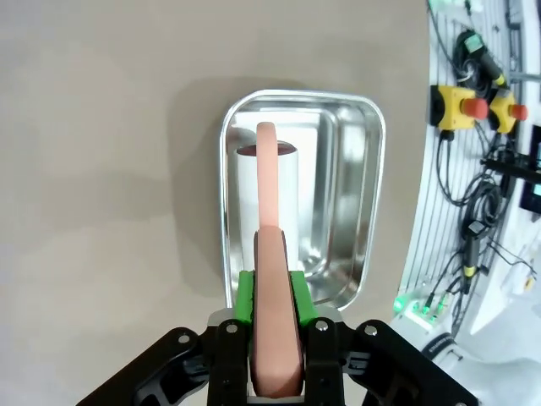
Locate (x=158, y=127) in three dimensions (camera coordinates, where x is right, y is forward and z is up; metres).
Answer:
(-0.082, 0.211, 0.059)

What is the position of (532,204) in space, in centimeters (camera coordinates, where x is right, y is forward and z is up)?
(75.5, 65.2, 1.0)

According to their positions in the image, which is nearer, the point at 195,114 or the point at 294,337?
the point at 294,337

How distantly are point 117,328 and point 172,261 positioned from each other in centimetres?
8.9

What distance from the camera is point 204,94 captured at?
0.216 metres

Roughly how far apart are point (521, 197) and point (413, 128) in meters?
0.689

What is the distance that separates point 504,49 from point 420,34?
561mm

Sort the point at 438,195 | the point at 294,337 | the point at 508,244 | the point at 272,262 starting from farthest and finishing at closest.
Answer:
the point at 508,244 → the point at 438,195 → the point at 272,262 → the point at 294,337

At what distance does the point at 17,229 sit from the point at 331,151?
27.9 cm

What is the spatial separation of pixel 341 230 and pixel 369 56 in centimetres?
16.8

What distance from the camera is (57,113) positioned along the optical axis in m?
0.177

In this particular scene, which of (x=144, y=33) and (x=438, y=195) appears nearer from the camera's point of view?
(x=144, y=33)

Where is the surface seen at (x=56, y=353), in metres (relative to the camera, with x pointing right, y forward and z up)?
(-0.213, 0.229, -0.146)

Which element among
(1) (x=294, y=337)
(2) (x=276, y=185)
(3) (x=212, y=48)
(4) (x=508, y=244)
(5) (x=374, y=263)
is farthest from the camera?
(4) (x=508, y=244)

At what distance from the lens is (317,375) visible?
0.090 metres

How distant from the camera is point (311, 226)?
293mm

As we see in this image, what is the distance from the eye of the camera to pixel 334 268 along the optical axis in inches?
11.50

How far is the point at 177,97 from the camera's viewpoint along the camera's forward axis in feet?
0.687

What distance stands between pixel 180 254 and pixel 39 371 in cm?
21.8

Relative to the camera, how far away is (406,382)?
8.7 cm

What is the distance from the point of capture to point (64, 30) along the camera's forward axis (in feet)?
0.518

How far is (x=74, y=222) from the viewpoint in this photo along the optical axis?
0.679 feet

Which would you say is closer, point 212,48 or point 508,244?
point 212,48
